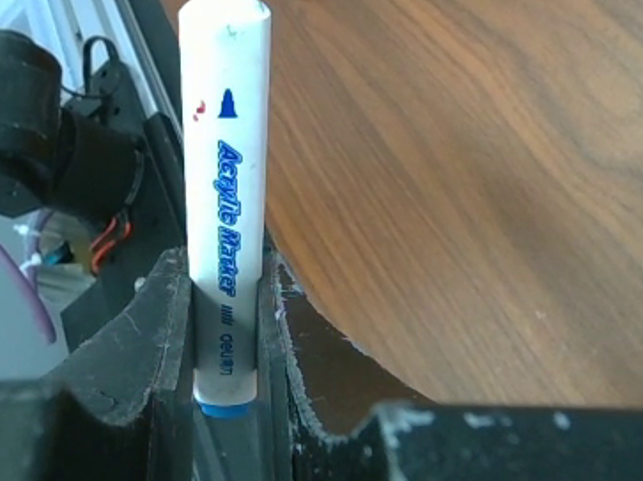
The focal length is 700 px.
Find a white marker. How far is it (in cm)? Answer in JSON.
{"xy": [225, 22], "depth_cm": 9.4}
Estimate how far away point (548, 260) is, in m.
0.29
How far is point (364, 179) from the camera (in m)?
0.36
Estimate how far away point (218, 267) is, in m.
0.12
